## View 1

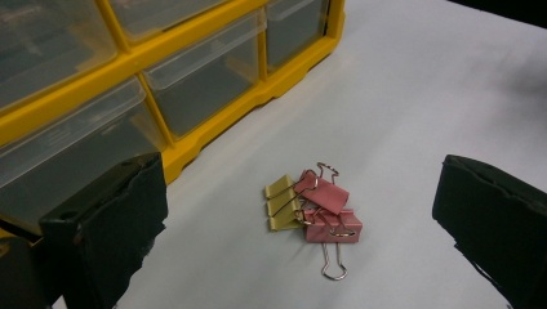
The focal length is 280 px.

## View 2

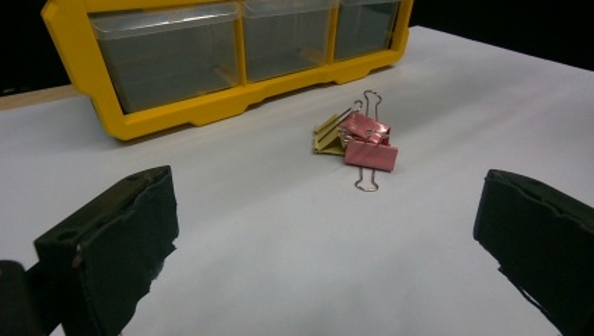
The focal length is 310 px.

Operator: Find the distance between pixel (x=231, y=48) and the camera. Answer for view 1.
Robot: Close to 8.8 inches.
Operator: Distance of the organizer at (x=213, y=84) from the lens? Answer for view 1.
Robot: 9.8 inches.
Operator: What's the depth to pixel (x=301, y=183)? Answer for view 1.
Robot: Maybe 9.1 inches.
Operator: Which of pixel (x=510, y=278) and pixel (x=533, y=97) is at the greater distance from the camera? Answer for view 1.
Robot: That would be pixel (x=533, y=97).
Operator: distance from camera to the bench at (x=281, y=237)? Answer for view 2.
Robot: Roughly 7.8 inches.
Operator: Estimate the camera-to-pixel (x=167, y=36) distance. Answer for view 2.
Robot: Around 10.0 inches.
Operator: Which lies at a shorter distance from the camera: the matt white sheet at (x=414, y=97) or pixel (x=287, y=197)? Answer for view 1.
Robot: Pixel (x=287, y=197) is closer.
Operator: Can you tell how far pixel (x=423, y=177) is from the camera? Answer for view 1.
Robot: Estimated at 10.2 inches.
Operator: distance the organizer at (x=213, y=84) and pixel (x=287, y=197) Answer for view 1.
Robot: About 4.7 inches apart.
